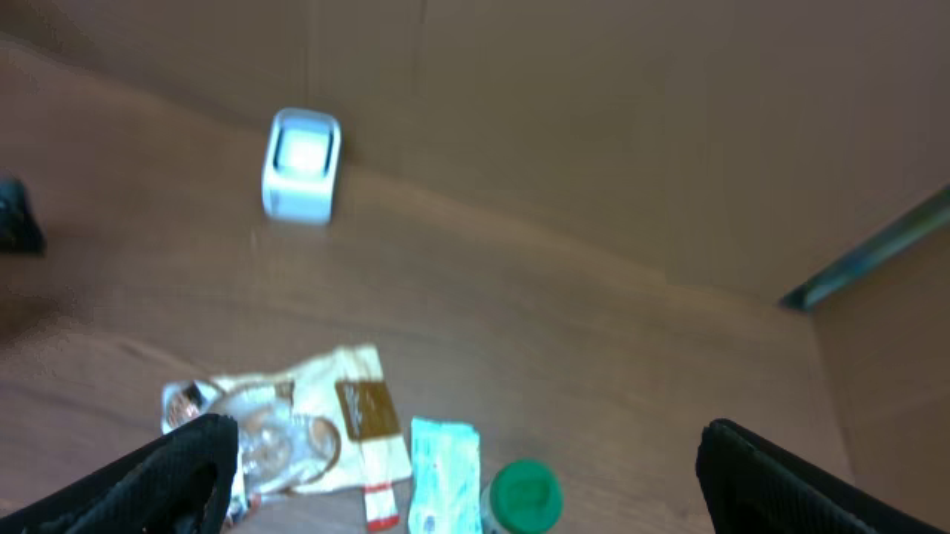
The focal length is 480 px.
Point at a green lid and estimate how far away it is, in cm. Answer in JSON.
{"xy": [526, 488], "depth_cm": 45.5}
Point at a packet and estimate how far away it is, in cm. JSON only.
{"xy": [321, 445], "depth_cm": 49.5}
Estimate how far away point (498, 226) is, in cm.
76.9
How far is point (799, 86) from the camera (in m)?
0.521
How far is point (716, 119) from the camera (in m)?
0.573
